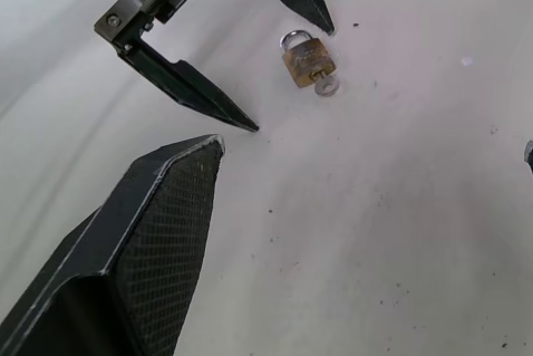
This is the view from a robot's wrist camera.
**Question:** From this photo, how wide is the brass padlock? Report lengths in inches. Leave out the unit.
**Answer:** 0.9

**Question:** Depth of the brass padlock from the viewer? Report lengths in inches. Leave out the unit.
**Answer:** 8.9

